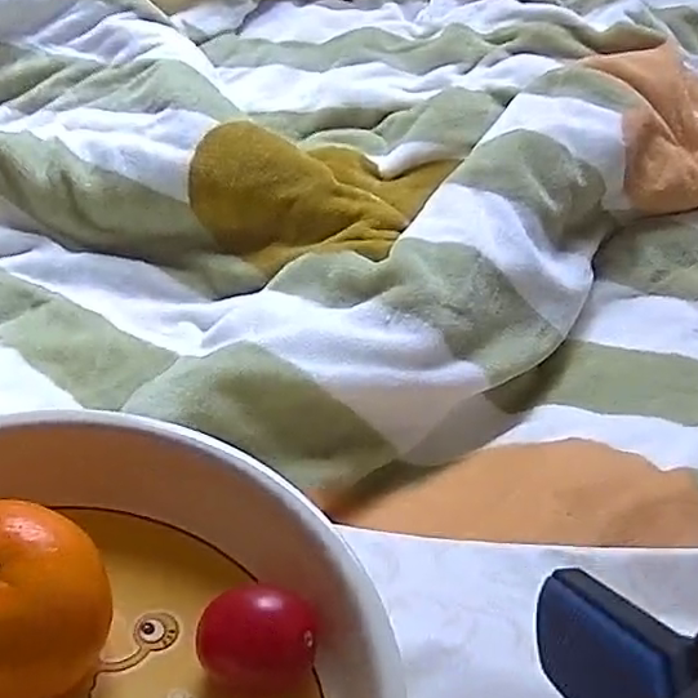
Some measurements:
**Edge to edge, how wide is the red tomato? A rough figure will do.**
3 cm

